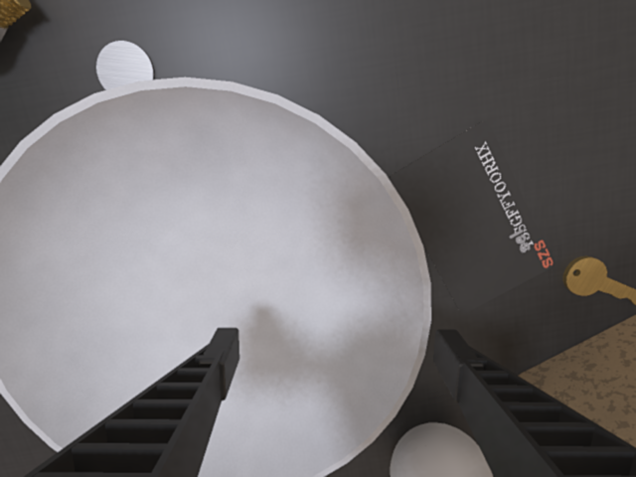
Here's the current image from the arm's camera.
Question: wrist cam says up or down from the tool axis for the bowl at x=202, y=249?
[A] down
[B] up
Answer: B

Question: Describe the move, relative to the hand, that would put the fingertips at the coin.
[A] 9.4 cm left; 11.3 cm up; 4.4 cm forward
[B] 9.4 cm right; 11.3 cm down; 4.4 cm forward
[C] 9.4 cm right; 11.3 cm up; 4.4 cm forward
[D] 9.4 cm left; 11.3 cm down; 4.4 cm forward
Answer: A

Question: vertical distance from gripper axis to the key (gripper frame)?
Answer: 1.0 cm up

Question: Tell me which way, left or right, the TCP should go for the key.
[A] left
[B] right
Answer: B

